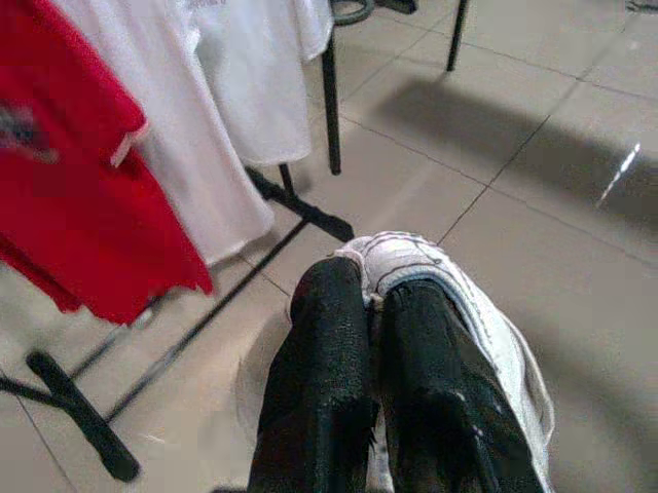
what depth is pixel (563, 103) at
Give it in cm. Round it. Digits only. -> 110
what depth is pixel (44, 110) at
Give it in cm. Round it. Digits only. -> 44
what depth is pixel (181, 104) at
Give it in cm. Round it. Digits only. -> 54
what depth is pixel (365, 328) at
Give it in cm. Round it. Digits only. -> 7
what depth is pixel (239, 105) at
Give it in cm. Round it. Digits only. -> 68
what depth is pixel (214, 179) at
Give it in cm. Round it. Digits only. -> 65
